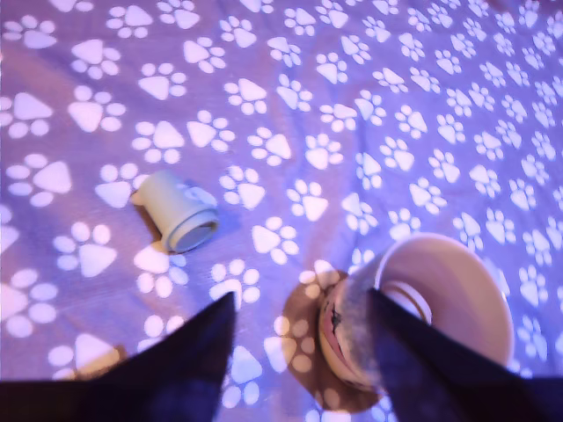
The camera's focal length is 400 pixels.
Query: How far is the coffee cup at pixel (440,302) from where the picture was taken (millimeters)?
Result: Maybe 244 mm.
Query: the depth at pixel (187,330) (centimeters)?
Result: 9.9 cm.
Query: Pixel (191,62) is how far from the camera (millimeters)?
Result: Close to 297 mm.
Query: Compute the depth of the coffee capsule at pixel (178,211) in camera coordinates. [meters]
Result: 0.221 m.
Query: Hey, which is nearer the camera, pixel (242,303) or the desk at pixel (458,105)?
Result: Pixel (242,303), it seems.
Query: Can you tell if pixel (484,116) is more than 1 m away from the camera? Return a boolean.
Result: false
